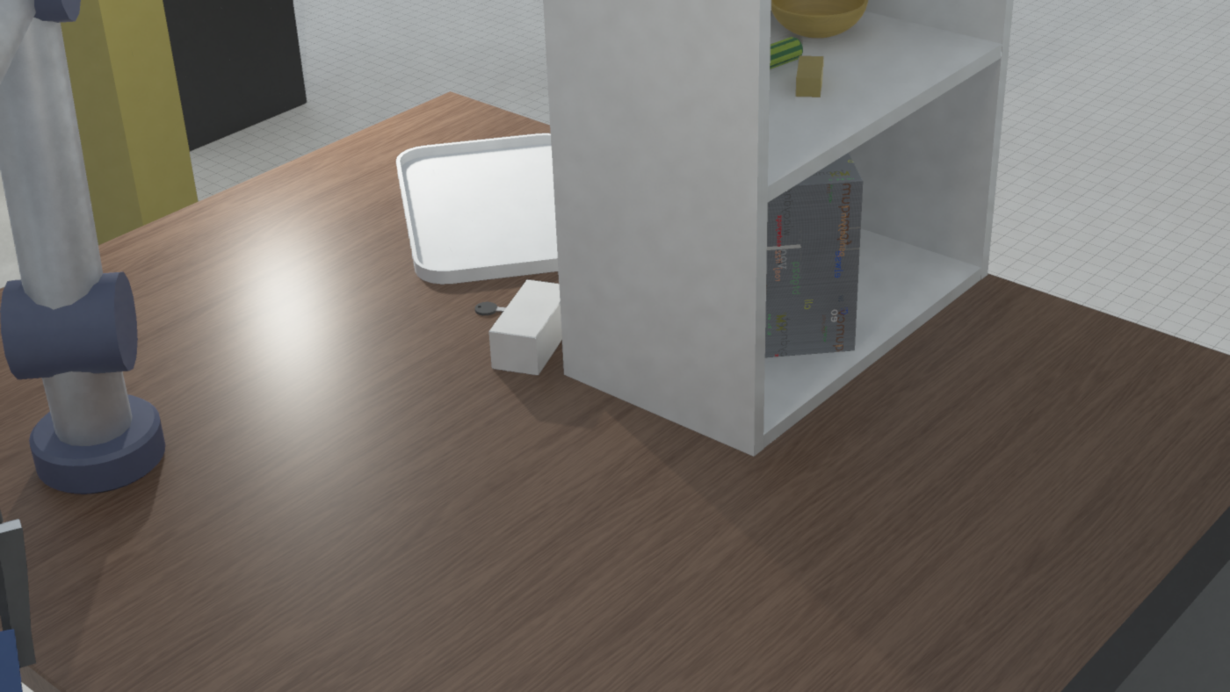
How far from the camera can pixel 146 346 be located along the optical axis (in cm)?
157.3

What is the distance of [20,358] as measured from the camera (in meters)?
1.315

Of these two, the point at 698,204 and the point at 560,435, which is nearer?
the point at 698,204

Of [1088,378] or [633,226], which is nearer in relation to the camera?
[633,226]

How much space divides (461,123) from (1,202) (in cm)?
132.0

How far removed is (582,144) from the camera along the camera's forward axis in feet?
4.485

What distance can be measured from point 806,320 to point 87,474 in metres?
0.616

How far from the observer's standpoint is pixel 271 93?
3636 mm

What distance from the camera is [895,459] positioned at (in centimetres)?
138.1

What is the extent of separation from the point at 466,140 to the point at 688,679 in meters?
0.935

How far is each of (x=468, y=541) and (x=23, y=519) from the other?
362mm

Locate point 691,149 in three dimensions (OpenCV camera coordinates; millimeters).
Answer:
(59, -150, 1290)

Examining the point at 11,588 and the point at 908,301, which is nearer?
the point at 11,588

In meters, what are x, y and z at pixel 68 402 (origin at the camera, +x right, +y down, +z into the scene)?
(-0.437, 0.045, 1.352)

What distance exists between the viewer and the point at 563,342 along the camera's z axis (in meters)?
1.489

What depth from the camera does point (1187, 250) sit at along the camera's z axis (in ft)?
9.920

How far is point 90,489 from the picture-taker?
1368 mm
